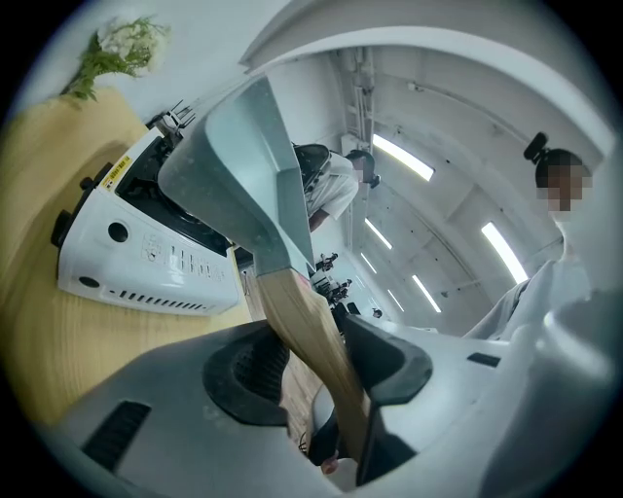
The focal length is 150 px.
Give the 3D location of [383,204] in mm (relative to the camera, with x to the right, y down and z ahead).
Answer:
(2093, -1276, 4039)

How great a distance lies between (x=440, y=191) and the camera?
6.512ft

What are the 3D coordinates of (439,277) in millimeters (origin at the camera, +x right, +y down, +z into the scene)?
(3496, 835, 3274)

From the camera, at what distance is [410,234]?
145.22 inches

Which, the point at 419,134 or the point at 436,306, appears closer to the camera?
the point at 419,134

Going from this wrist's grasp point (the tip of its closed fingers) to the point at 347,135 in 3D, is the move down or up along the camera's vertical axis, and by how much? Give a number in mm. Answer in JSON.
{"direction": "up", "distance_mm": 2549}

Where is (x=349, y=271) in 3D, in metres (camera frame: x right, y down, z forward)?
(1.566, 1.025, 6.014)

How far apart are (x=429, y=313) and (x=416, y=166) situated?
4.984 m

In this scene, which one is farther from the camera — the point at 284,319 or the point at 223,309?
the point at 223,309

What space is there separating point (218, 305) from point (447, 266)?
434.9cm

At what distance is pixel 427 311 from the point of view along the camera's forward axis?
164.06 inches

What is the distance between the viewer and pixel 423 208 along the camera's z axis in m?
2.579

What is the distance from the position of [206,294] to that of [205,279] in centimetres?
2.3

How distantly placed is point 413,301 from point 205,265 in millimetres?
6645

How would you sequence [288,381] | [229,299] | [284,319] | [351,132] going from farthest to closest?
[351,132] > [288,381] > [229,299] > [284,319]

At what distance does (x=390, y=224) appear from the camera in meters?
4.270

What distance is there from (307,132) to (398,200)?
271.7 cm

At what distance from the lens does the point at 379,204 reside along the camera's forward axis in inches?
165.21

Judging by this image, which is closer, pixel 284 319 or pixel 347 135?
pixel 284 319

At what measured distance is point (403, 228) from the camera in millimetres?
3807

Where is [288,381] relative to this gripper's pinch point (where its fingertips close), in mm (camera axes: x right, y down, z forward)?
(-280, 1472, 1201)

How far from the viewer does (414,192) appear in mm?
2581

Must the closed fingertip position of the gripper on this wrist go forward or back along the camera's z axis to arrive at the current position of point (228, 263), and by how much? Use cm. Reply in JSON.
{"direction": "forward", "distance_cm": 14.3}

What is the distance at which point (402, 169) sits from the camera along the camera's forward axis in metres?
2.502

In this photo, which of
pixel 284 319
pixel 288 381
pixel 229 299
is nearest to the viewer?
pixel 284 319

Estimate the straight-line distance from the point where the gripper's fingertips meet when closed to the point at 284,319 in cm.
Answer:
4.9

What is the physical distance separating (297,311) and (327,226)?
545.2 cm
